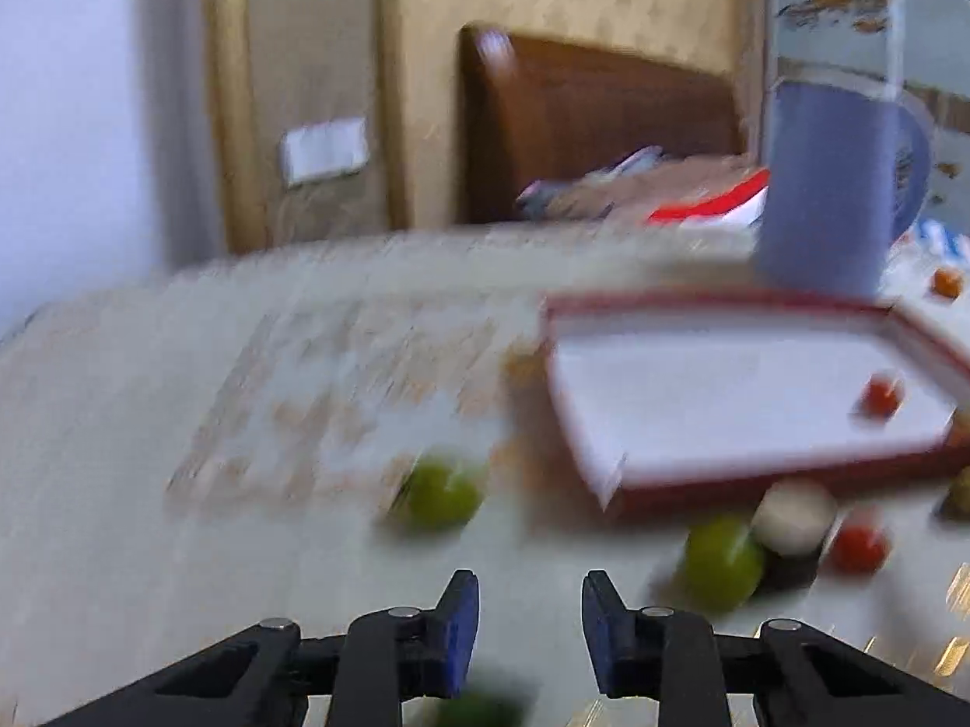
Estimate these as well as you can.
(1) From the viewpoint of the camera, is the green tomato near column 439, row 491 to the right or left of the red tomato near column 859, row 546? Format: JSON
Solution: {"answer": "left"}
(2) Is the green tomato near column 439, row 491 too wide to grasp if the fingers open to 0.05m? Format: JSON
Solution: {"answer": false}
